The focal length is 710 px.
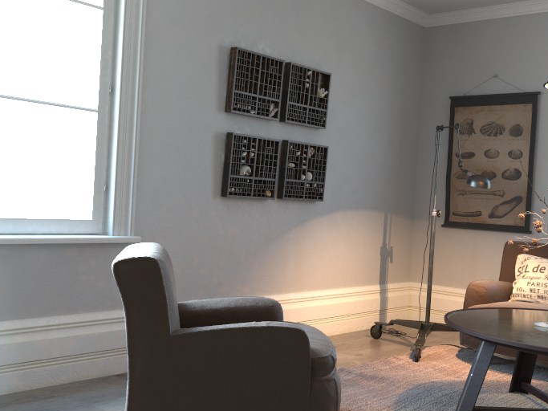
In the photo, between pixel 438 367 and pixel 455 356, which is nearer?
pixel 438 367

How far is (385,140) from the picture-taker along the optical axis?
601 centimetres

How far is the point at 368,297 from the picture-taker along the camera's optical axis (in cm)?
590

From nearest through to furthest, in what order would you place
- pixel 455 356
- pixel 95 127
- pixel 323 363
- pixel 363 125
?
pixel 323 363, pixel 95 127, pixel 455 356, pixel 363 125

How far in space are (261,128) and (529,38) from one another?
2.49 meters

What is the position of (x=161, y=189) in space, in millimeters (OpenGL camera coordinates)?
(-665, 97, -4217)

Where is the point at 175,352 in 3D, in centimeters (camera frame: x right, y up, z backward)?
(-37, -55, -266)

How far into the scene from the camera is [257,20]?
476cm

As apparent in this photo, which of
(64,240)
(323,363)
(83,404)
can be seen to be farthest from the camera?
(64,240)

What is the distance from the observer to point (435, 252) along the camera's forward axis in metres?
6.28

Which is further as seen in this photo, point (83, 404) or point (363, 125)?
point (363, 125)

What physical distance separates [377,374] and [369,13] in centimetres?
301

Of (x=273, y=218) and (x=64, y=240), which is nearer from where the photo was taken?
(x=64, y=240)

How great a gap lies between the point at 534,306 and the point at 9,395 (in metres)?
3.17

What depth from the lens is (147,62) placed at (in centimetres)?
409

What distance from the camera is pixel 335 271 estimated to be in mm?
5576

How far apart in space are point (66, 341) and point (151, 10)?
75.2 inches

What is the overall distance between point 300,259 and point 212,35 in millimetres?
1751

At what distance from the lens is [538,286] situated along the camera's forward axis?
480 cm

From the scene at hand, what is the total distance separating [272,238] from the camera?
4.99m

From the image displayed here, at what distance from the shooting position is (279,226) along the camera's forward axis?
5041mm

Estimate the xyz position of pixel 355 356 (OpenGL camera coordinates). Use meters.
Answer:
(0.56, -1.02, -4.82)

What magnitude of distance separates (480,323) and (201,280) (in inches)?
70.7
